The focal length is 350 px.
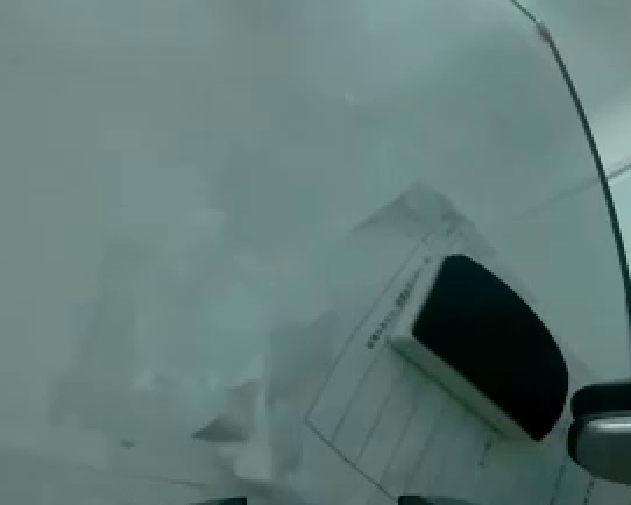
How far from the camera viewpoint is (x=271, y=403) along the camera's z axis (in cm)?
13.3

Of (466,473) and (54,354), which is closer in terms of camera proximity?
(54,354)

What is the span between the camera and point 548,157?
34.7 centimetres

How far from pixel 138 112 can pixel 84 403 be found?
13.5 centimetres

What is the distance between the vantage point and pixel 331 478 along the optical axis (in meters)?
0.128

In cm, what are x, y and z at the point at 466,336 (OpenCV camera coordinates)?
(7.1, 3.7, 15.3)

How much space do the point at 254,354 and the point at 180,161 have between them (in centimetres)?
9.6

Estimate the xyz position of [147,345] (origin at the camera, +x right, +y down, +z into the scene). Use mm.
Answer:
(-65, 34, 125)

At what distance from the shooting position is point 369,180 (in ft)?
0.670

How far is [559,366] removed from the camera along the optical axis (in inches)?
6.66

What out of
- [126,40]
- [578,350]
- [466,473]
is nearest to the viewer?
[466,473]

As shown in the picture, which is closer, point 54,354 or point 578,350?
point 54,354

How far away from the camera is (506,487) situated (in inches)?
6.24

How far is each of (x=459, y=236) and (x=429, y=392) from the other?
105mm

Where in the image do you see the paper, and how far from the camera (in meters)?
[362,427], 0.142 meters

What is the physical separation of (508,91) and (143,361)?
43.2 centimetres

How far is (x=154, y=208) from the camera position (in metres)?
0.148

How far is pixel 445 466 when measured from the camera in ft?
0.492
